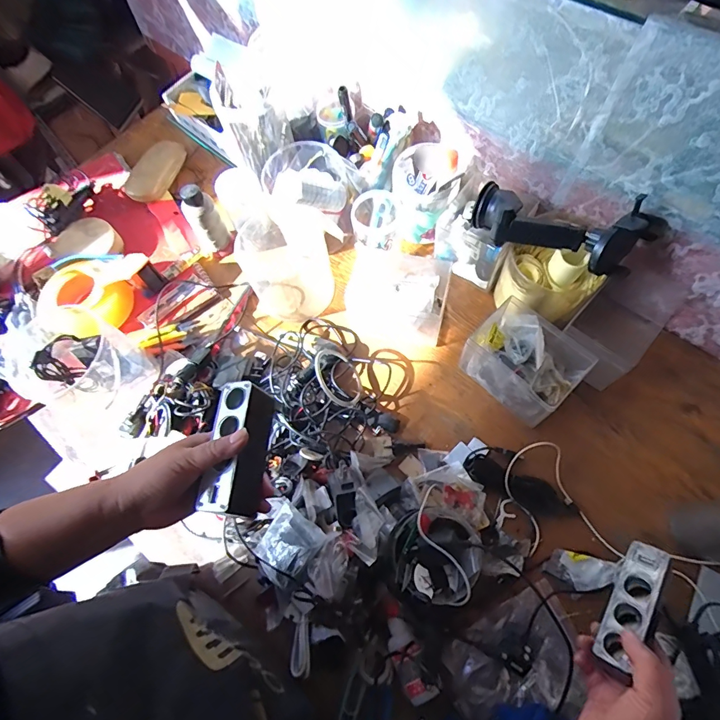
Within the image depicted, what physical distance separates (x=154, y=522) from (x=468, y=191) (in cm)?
58.2

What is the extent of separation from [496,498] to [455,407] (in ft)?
0.431

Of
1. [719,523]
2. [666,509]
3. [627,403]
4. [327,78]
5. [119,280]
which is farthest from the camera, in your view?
[327,78]

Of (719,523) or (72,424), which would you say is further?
(72,424)

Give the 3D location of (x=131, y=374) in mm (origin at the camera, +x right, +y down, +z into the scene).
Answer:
(-325, 20, 600)

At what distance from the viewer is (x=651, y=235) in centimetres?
51.0

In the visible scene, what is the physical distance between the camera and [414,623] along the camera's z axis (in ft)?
1.554

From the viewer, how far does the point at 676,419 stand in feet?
1.849

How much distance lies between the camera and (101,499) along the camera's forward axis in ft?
1.099

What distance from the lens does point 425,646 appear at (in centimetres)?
46.6

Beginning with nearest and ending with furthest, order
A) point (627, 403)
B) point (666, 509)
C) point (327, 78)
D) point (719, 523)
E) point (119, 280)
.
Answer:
1. point (719, 523)
2. point (666, 509)
3. point (627, 403)
4. point (119, 280)
5. point (327, 78)

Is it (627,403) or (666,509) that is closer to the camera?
(666,509)

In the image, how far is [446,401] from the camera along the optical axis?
606 millimetres

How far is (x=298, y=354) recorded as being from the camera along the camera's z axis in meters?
0.639

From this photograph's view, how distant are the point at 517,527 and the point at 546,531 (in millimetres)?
35

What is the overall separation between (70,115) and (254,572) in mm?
1781

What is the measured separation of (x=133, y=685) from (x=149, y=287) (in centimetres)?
60.9

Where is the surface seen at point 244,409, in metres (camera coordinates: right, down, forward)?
(-0.106, 0.045, 0.384)

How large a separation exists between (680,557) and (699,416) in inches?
7.41

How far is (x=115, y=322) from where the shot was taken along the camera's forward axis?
0.676 metres

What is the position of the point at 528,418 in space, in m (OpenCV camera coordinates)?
(0.228, 0.079, 0.568)

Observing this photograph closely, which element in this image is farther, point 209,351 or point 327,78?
point 327,78

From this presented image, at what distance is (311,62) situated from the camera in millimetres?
829
